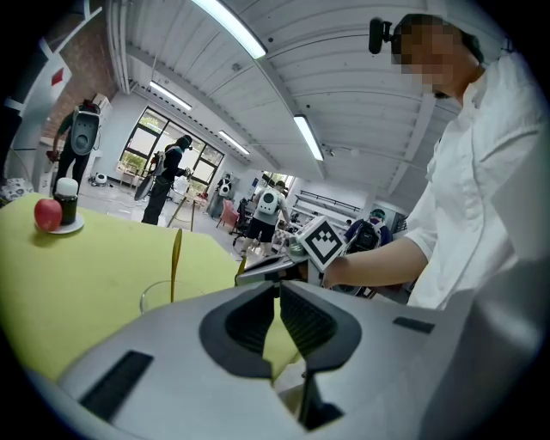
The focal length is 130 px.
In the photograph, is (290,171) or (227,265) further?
(290,171)

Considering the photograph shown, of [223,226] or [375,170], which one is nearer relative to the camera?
[375,170]

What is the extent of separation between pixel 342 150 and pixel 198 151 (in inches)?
177.74

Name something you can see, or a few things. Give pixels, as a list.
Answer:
- cup (159, 296)

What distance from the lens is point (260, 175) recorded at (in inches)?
182.95

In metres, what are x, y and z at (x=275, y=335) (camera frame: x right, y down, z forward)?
(0.000, 0.281, 0.249)

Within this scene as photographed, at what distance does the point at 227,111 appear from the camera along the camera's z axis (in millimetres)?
2449

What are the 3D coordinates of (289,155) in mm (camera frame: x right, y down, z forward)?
(407, -1871, 3612)

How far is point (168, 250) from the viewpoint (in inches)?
13.13

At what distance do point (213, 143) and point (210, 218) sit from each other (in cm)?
269.7

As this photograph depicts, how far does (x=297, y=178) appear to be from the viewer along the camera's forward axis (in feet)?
14.047

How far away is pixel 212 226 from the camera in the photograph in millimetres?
3397

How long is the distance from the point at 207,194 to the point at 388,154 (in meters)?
5.179

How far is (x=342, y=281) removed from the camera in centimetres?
21.1

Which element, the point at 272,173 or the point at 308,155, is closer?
the point at 308,155

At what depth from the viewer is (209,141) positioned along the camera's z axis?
3.899 meters

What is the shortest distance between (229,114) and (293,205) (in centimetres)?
307.6

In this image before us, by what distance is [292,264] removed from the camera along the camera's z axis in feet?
0.640
